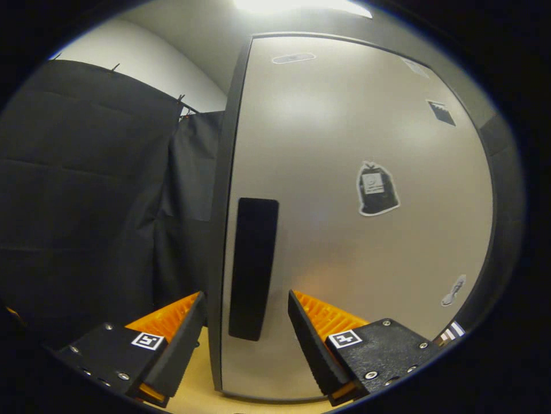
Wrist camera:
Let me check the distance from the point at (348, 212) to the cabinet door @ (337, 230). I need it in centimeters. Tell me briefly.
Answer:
The point at (348, 212) and the cabinet door @ (337, 230) sit about 2.3 centimeters from each other.
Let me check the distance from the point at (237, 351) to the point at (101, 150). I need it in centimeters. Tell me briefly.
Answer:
The point at (237, 351) and the point at (101, 150) sit about 78.8 centimeters from each other.
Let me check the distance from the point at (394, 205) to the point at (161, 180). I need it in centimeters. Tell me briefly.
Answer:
The point at (394, 205) and the point at (161, 180) sit about 96.2 centimeters from each other.
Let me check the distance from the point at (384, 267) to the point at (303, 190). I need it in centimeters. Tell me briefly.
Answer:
The point at (384, 267) and the point at (303, 190) sit about 12.6 centimeters from each other.
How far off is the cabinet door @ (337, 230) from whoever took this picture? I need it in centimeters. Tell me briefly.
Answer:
The distance from the camera to the cabinet door @ (337, 230) is 17.2 centimeters.
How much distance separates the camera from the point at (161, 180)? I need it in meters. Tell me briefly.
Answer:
The distance between the lens and the point at (161, 180) is 0.801 meters.
